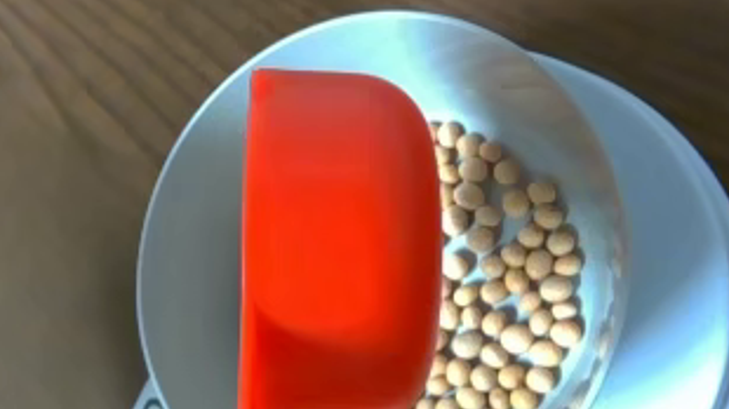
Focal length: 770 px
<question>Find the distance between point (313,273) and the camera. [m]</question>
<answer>0.095 metres</answer>
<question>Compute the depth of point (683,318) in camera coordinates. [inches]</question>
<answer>7.4 inches</answer>
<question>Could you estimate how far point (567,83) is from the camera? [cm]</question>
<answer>20.8 centimetres</answer>
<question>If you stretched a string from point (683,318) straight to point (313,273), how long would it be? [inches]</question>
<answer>4.8 inches</answer>
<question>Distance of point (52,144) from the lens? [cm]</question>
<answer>34.1 centimetres</answer>
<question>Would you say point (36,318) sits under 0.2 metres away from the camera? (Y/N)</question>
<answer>N</answer>
